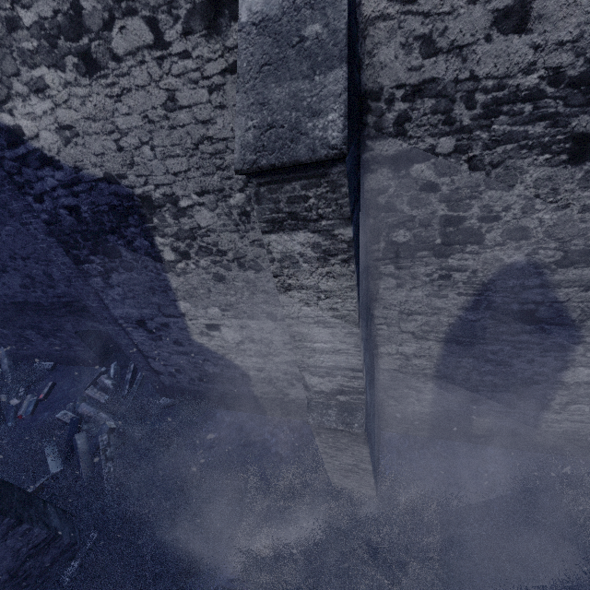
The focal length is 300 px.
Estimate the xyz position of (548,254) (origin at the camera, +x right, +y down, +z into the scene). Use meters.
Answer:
(2.25, -0.35, 2.61)

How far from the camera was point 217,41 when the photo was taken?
227 centimetres

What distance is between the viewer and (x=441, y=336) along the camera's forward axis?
3.48 m

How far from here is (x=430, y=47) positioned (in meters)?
1.99

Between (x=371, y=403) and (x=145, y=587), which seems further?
(x=145, y=587)

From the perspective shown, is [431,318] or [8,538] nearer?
[431,318]

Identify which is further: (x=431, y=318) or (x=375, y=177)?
(x=431, y=318)

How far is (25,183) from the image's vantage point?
3.68 m

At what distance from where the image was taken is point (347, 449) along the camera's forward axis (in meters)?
3.36

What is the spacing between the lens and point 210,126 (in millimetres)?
2676

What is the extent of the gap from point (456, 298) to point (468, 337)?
2.01 feet

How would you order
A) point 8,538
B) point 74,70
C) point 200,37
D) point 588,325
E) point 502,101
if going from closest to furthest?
point 502,101 < point 200,37 < point 74,70 < point 588,325 < point 8,538

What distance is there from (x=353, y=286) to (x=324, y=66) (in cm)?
133

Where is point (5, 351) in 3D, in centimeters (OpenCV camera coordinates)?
(-873, 171, 891)

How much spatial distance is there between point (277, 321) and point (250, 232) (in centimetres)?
133

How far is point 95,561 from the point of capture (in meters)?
4.21

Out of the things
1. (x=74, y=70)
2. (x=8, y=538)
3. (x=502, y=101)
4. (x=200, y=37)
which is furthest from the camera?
(x=8, y=538)

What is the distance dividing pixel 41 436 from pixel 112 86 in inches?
273

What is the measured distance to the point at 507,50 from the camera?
6.24 feet

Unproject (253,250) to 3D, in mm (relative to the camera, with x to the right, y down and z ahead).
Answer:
(-485, -517, 3412)

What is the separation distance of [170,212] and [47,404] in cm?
729

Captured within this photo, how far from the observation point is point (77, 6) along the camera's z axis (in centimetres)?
237

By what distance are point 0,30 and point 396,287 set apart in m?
4.41
